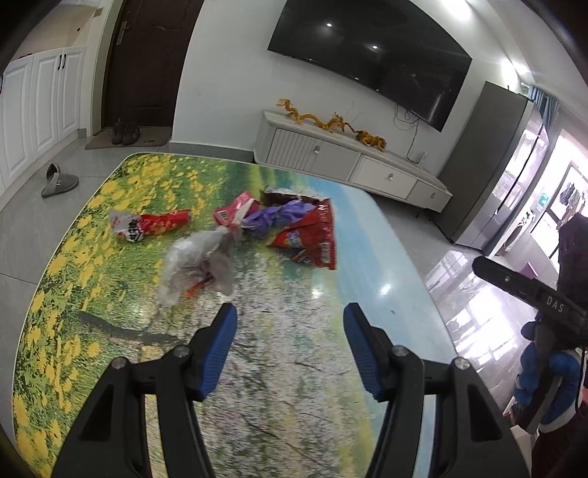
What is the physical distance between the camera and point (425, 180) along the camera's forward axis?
5.229ft

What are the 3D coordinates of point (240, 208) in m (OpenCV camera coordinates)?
(-0.069, -0.054, 0.299)

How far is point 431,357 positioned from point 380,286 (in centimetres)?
13.7

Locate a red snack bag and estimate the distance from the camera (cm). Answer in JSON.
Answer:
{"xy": [312, 239], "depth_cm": 26.9}

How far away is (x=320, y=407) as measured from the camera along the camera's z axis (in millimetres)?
171

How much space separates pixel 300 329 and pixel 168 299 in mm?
142

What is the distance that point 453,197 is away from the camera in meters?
1.763

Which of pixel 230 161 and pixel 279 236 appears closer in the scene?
pixel 279 236

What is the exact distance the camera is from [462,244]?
1834 millimetres

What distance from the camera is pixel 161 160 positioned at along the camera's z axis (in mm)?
384

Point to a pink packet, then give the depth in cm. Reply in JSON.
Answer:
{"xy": [233, 211], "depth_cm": 29.1}

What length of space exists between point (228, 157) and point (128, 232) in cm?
141.9

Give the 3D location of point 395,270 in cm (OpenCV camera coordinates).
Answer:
(18.0, 3.9, 35.9)

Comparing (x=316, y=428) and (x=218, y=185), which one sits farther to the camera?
(x=218, y=185)

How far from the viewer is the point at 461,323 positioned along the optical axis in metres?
1.047

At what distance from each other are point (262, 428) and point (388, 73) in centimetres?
182.4

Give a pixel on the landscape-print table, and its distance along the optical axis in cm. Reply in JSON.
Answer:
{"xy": [294, 367], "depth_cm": 19.5}

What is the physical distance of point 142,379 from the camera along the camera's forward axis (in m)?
0.059

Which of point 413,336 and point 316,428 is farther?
point 413,336

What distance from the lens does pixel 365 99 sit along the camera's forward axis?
1316 mm

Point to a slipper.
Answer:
(58, 181)

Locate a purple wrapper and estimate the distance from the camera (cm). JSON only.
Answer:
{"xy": [279, 216], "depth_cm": 32.8}

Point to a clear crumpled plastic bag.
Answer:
(194, 263)
